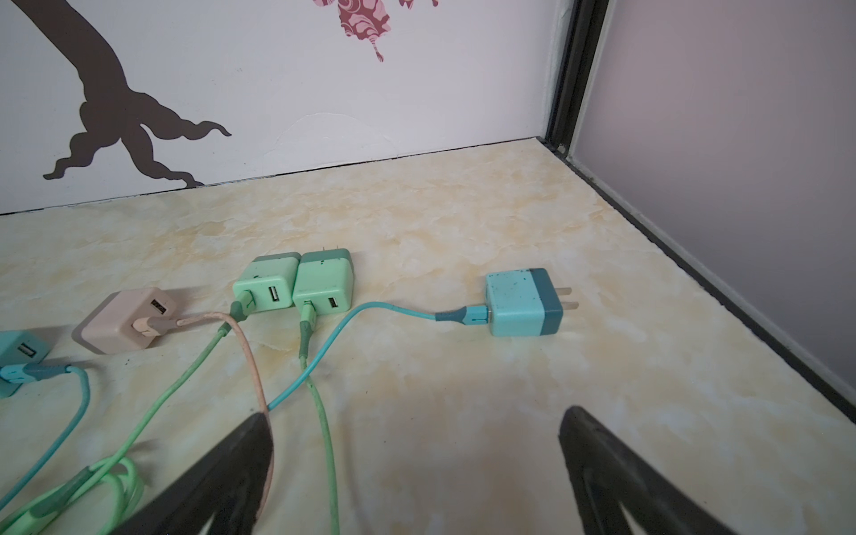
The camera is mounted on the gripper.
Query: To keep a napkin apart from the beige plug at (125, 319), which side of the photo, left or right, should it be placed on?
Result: right
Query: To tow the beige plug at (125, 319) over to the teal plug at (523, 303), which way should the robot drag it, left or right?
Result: right
